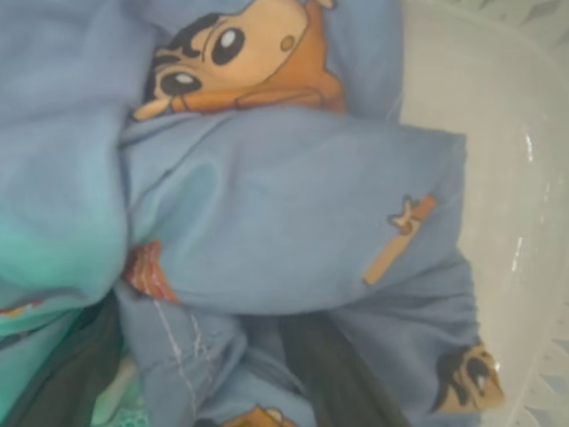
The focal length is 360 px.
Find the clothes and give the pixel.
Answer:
[285,206]

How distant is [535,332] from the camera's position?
3.88 inches

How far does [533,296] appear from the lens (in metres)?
0.10

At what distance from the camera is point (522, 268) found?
0.10 m

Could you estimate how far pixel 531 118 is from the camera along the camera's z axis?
0.09 metres

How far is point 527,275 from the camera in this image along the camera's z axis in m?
0.10

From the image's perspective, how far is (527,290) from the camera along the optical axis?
0.319 ft

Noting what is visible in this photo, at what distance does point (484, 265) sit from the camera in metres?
0.10

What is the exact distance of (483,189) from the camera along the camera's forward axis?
91mm

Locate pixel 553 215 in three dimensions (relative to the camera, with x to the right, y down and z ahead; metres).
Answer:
(0.059, 0.000, 0.091)

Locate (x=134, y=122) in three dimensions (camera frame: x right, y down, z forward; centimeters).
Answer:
(-3.2, -2.0, 7.2)
